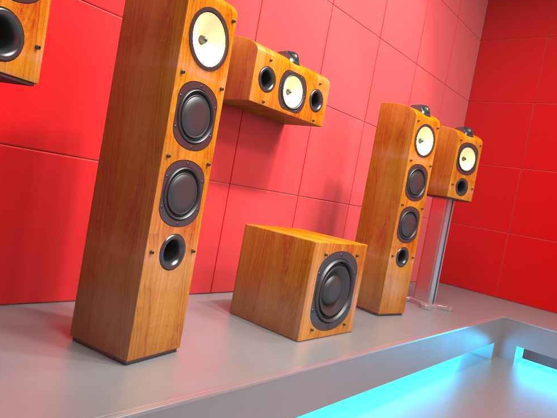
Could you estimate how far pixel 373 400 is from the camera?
2.01m

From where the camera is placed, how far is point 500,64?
13.0 feet

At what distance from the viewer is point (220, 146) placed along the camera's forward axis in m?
2.15

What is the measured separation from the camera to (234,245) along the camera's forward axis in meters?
2.32

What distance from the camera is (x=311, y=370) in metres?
1.52

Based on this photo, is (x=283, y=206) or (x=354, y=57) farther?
(x=354, y=57)

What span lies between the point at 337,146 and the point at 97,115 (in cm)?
146

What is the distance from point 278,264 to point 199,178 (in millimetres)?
571

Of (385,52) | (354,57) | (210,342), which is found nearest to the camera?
(210,342)

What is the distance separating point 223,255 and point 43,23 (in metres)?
1.39

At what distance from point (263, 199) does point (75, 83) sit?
1043mm

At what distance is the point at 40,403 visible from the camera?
102cm

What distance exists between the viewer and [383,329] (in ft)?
7.13

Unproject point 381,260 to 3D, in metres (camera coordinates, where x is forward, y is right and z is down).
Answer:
(2.43, 0.50, 0.25)

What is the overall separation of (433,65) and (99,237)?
289 centimetres

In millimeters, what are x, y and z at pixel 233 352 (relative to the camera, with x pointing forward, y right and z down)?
(1527, -137, 439)

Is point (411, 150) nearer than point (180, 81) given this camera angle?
No

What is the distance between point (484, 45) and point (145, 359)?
12.5 feet

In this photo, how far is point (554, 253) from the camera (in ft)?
11.8

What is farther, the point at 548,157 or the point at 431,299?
the point at 548,157

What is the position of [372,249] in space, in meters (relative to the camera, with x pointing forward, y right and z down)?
(2.48, 0.46, 0.20)

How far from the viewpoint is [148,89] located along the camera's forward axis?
1.29 meters

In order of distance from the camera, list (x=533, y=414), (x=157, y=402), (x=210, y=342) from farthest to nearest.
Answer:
(x=533, y=414), (x=210, y=342), (x=157, y=402)
